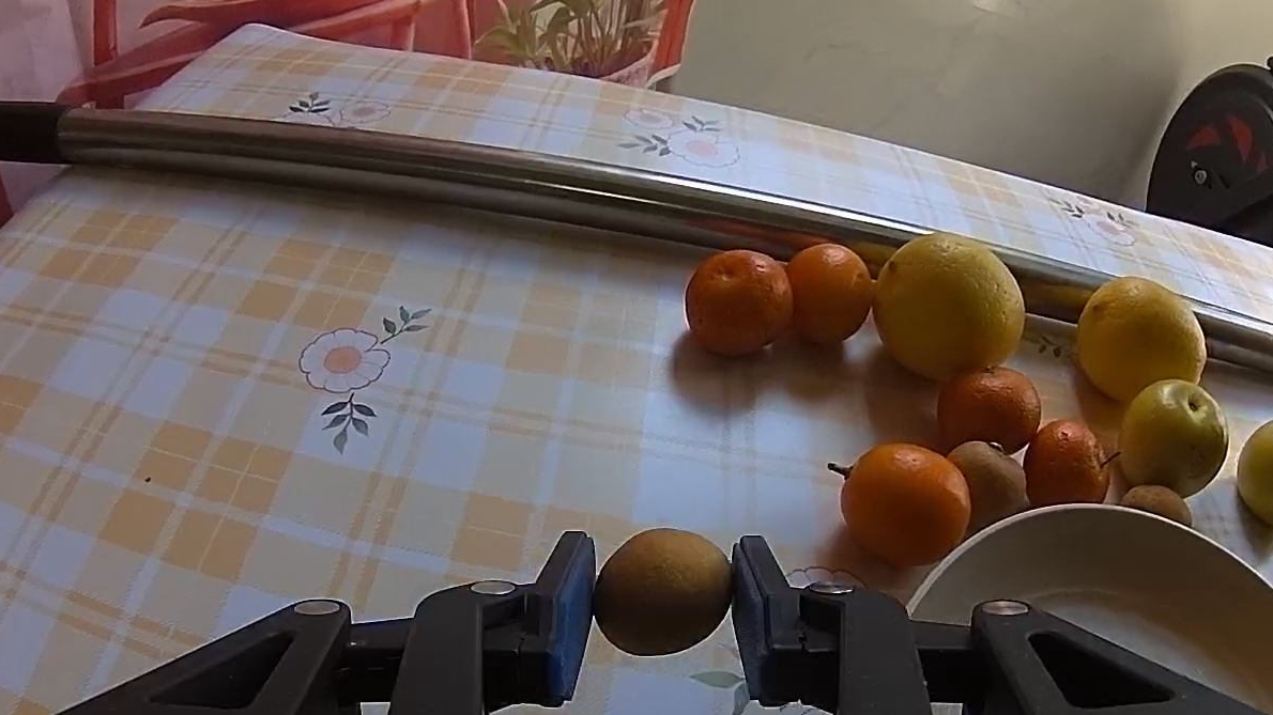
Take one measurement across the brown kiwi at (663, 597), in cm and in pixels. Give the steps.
Physical size ≈ 2.3 cm
Edges: (663, 528), (663, 654)
Apparent size = 654 − 528 = 126 px
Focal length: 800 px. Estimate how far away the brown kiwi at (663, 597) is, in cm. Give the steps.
Distance from the camera = focal length × physical size / apparent size = 800 × 2.3 / 126 = 14.6 cm
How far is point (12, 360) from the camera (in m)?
0.224
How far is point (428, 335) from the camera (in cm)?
27.4
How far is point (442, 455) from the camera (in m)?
0.238
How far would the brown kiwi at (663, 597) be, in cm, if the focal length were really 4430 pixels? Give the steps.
Distance from the camera = focal length × physical size / apparent size = 4430 × 2.3 / 126 = 80.9 cm
